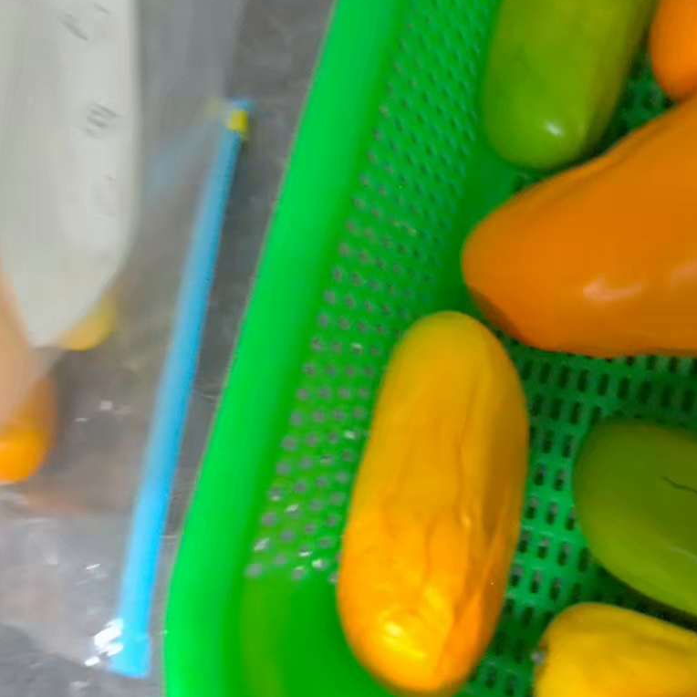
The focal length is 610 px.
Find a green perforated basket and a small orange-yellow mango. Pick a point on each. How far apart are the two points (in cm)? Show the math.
Green perforated basket: pixel (232, 432), depth ≈ 17.5 cm
Small orange-yellow mango: pixel (431, 507), depth ≈ 18.9 cm
Gap across the image ≈ 6.4 cm
Depth gap = 18.9 - 17.5 = 1.4 cm
Distance = √(gap across the image² + depth gap²) = √(6.4² + 1.4²) = 6.6 cm
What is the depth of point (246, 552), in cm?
17.7
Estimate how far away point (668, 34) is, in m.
0.194
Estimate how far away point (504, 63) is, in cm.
21.6
